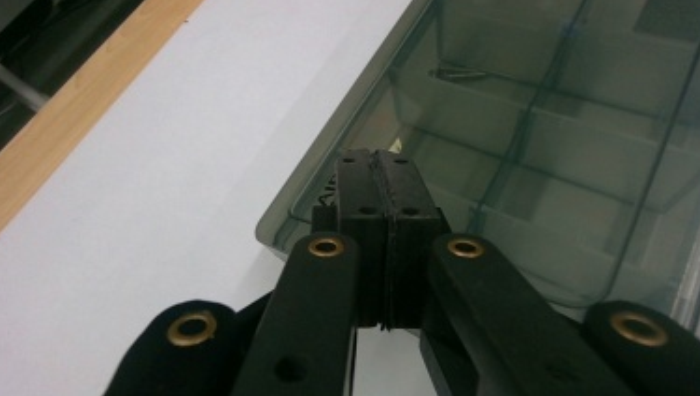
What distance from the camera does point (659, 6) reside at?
0.583 ft

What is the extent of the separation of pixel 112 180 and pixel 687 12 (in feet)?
1.02

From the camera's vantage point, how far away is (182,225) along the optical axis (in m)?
0.23

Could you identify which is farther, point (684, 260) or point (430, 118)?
point (430, 118)

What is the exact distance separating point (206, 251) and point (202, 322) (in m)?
0.17

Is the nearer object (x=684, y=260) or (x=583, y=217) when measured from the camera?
(x=684, y=260)

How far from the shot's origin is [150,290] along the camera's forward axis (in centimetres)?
21.4

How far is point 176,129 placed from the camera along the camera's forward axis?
0.26 metres

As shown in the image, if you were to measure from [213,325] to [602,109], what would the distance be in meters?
0.21

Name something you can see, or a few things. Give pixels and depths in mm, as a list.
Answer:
- lid (553, 118): 161 mm

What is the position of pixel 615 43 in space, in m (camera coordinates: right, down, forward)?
(0.113, -0.066, 0.174)

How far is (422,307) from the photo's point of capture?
0.286 feet

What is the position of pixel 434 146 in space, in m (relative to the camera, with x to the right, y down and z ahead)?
(0.044, -0.027, 0.212)

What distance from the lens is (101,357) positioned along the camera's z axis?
202mm

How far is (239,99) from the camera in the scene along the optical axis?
0.863 ft

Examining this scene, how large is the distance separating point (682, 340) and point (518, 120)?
0.414 ft

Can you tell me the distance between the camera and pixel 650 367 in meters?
0.05

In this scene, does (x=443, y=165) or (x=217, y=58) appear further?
(x=217, y=58)
